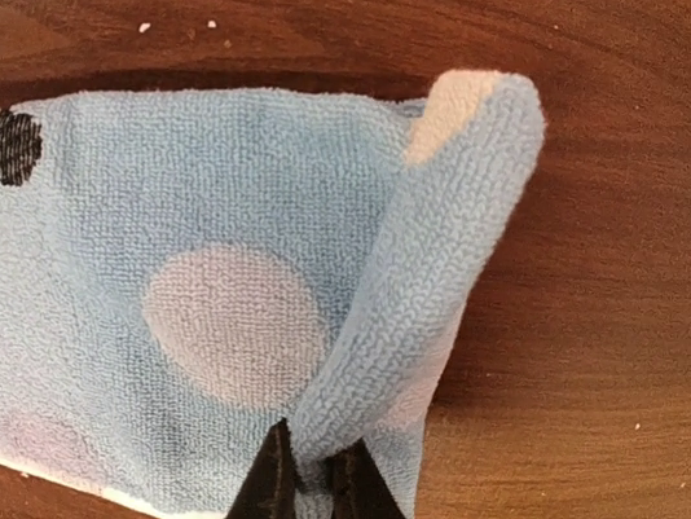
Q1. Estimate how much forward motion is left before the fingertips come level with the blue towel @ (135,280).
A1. 2.6 cm

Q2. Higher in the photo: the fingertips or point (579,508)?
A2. the fingertips

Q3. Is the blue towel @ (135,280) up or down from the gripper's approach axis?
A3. up

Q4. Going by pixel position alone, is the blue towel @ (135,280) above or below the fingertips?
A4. above

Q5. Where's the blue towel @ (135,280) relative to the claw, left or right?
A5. left

